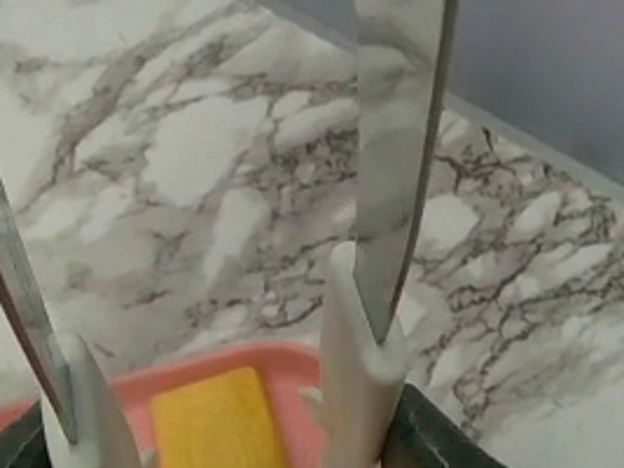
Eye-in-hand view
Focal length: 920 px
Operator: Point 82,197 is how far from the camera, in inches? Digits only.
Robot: 13.4
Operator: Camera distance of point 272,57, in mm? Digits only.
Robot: 375
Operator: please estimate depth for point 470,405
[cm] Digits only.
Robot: 27.3
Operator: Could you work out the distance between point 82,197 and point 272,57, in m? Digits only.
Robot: 0.096
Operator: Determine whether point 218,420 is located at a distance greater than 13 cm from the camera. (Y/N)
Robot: Y
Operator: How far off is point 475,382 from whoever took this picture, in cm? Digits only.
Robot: 27.8
